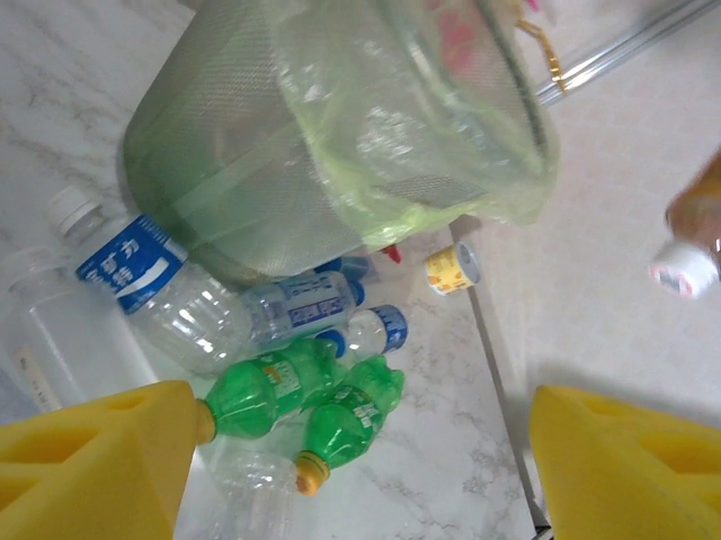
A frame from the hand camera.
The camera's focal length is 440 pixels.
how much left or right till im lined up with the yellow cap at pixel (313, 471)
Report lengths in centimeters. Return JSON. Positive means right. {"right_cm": -4.1}
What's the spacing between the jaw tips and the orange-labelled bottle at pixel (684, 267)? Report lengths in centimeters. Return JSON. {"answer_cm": 22.7}
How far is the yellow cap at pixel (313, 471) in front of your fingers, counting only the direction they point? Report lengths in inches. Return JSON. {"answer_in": 6.4}
